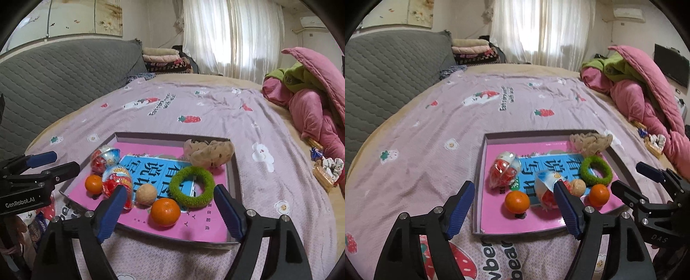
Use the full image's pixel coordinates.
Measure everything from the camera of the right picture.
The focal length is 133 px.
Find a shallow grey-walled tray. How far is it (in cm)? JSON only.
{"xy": [479, 179], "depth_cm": 22.3}
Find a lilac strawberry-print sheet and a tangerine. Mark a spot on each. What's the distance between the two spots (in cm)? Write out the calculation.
Lilac strawberry-print sheet: at (479, 112), depth: about 42.8 cm
Tangerine: at (517, 202), depth: about 17.8 cm
Difference in the image plane: about 23.4 cm
Depth difference = 42.8 - 17.8 = 25.0 cm
Total distance = sqrt(difference in the image plane^2 + depth difference^2) = sqrt(23.4^2 + 25.0^2) = 34.2 cm
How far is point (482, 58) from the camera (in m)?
1.459
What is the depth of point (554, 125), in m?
0.393
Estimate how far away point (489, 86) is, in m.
0.636
